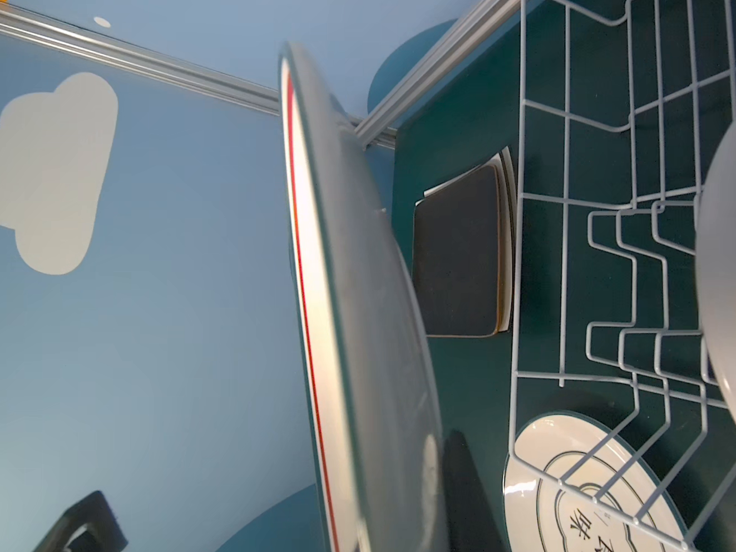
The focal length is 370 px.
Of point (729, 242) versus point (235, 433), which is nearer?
point (729, 242)

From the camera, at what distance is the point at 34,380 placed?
2.107 feet

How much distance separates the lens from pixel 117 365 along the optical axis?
0.68 m

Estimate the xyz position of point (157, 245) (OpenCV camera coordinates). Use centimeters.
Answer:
(-35.9, -5.5, 70.6)

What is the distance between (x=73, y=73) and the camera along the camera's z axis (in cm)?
66.6

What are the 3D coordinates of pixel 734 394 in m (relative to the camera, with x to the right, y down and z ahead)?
(0.134, 0.041, 0.123)

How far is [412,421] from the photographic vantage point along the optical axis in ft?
0.24

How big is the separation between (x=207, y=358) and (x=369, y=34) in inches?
23.25

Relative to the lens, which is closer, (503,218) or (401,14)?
(503,218)

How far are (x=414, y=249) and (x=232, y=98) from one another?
1.521 feet

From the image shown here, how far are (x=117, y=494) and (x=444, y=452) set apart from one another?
76.3 cm

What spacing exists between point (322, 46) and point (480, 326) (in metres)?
0.49

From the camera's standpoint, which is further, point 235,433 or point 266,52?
point 235,433

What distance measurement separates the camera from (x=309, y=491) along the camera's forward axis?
31.12 inches

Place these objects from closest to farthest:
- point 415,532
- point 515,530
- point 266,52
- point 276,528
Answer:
point 415,532, point 515,530, point 266,52, point 276,528

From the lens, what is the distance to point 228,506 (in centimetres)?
73.5

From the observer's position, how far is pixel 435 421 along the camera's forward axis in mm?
78

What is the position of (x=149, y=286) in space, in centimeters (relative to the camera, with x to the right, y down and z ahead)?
(-36.6, 1.2, 70.0)

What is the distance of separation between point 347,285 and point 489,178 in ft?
1.41

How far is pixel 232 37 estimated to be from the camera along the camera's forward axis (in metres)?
0.62

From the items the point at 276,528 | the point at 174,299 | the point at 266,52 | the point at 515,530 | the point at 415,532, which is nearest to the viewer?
the point at 415,532

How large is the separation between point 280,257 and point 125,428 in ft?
1.15

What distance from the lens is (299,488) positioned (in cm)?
78.3
